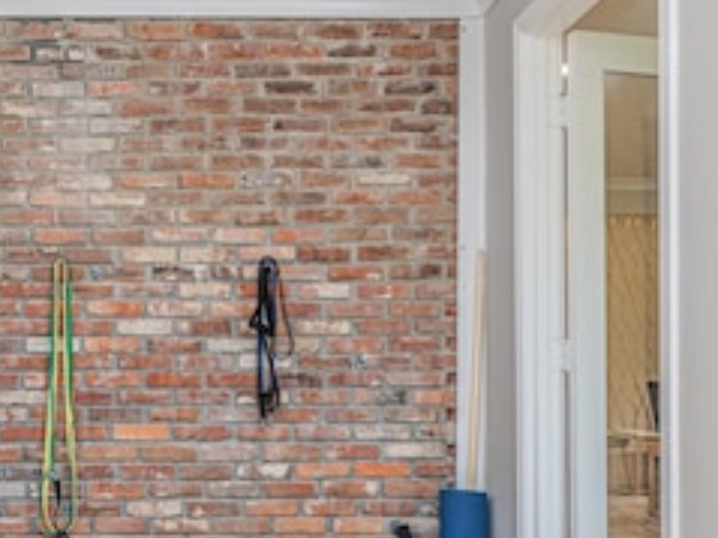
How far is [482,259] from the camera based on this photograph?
155 inches

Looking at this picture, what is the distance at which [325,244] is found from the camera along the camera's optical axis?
390 centimetres

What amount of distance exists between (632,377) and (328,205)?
1321 mm

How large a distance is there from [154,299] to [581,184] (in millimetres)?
1638

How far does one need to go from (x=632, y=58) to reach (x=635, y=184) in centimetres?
43

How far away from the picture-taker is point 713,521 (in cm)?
220

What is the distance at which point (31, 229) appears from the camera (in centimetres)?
368

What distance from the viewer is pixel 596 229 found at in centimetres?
350

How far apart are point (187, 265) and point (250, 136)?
0.59 m

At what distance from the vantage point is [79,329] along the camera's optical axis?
3.66 m

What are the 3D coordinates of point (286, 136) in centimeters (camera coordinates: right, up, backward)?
(-32, 53, -393)

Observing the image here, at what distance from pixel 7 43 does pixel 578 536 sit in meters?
2.90

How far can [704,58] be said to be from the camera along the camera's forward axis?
92.2 inches

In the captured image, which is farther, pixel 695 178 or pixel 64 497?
pixel 64 497

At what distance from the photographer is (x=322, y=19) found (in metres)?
4.02

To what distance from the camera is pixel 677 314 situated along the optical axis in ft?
7.80

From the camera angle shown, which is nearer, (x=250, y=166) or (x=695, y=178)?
(x=695, y=178)

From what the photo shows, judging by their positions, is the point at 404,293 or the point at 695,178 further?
the point at 404,293

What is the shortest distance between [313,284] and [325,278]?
0.06m

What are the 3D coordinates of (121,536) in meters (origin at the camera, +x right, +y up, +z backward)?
(-0.97, -1.09, -3.60)

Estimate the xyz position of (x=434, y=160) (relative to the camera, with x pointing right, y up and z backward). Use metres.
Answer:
(0.27, 0.43, -4.05)
